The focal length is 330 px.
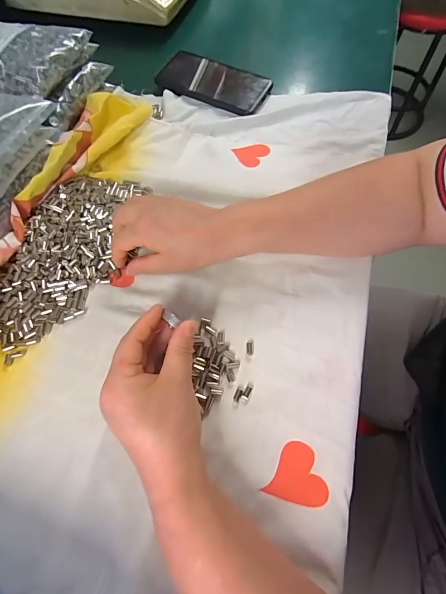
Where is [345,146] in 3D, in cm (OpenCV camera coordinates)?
(15.4, -19.1, 40.8)

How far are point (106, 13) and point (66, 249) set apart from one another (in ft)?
1.567

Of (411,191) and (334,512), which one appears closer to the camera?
(334,512)

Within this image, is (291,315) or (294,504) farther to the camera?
(291,315)

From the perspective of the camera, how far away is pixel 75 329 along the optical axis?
314mm

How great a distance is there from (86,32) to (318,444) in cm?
52.8

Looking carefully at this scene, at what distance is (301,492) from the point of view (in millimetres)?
262

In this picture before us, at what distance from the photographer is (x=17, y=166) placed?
1.073 ft

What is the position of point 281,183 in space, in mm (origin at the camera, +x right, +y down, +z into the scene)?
(68, -137, 384)

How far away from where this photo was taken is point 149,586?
236 mm

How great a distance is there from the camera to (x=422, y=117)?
140.7cm

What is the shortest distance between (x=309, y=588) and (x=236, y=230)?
0.254 m

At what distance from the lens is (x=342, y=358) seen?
0.303m

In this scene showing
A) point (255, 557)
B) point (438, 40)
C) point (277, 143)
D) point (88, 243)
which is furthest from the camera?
point (438, 40)

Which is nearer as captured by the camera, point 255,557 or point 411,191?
point 255,557

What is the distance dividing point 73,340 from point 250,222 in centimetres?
20.2

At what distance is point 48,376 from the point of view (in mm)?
296

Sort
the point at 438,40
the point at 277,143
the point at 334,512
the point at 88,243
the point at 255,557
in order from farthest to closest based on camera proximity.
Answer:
1. the point at 438,40
2. the point at 277,143
3. the point at 88,243
4. the point at 334,512
5. the point at 255,557

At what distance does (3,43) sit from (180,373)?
425mm

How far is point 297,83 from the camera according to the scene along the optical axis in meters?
0.463

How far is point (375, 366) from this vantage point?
0.476 m

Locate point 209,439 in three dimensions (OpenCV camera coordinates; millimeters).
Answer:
(-12, 113, 273)

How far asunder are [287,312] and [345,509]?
0.157 meters
